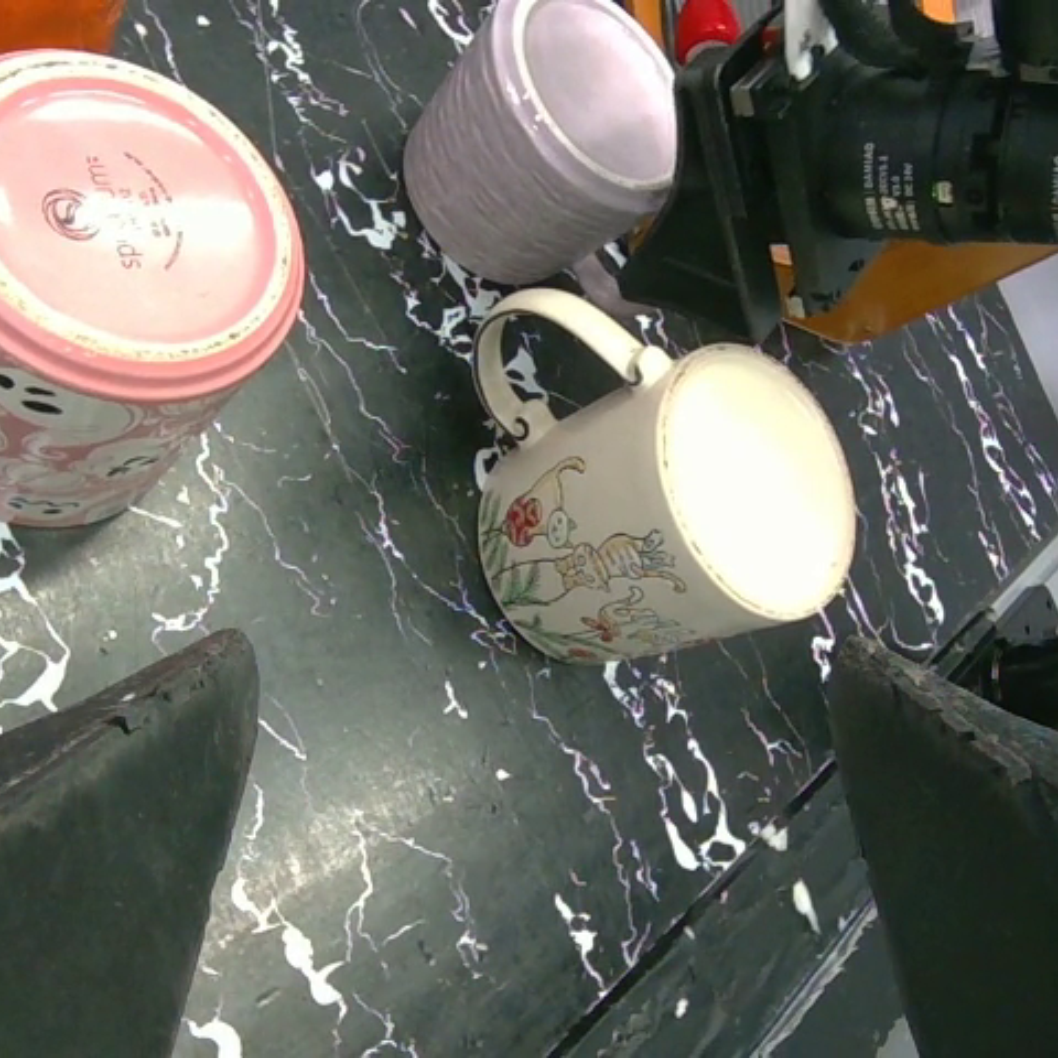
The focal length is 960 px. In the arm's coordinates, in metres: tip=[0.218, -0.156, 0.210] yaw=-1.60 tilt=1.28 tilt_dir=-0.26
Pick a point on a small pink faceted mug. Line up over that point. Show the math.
Small pink faceted mug: at (95, 265)
Spot straight below the gripper: (165, 754)
Gap right in the picture ~ -0.060 m
Gap up in the picture ~ 0.092 m
Picture right, in the arm's axes = (cos(yaw), sin(yaw)) = (cos(-1.60), sin(-1.60)) = (-0.029, -1.000)
Picture up, in the arm's axes = (-sin(yaw), cos(yaw)) = (1.000, -0.029)
Move = gap right * picture right + gap up * picture up = -0.060 * (-0.029, -1.000) + 0.092 * (1.000, -0.029) = (0.094, 0.057) m
Goal = tip + move = (0.218, -0.156) + (0.094, 0.057) = (0.312, -0.099) m
Distance to move = sqrt(0.094**2 + 0.057**2) = 0.110 m
Lined up before moving (within 0.02 m)? 0.110 >= 0.02, so no
